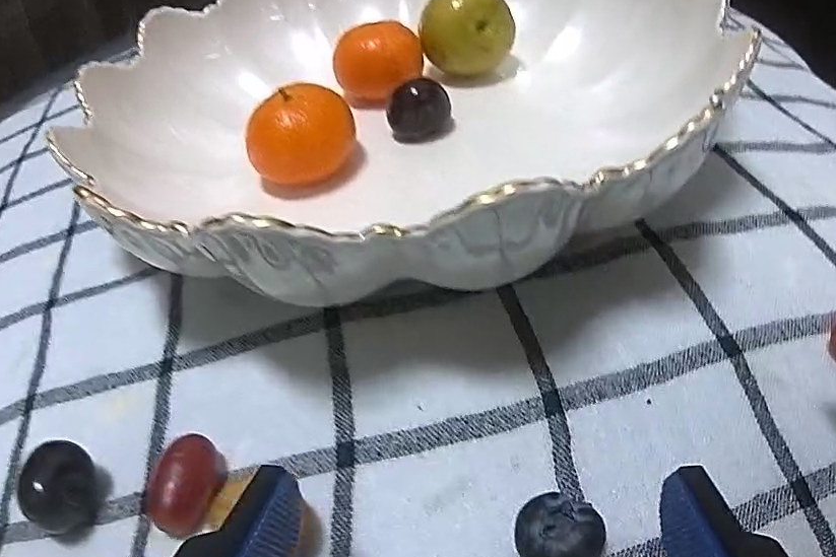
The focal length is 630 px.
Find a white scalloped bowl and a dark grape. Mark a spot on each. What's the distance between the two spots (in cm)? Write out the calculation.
White scalloped bowl: pixel (487, 253), depth ≈ 15.4 cm
Dark grape: pixel (418, 110), depth ≈ 25.3 cm
Difference in the image plane ≈ 7.6 cm
Depth difference = 25.3 − 15.4 = 9.9 cm
Straight-line distance = √(difference in the image plane² + depth difference²) = √(7.6² + 9.9²) = 12.5 cm
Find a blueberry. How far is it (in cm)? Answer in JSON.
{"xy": [561, 536], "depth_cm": 13.5}
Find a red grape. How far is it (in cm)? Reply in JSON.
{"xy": [184, 484], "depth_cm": 15.1}
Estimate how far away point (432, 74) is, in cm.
30.3
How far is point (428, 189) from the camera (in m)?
0.238
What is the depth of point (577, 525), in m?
0.137
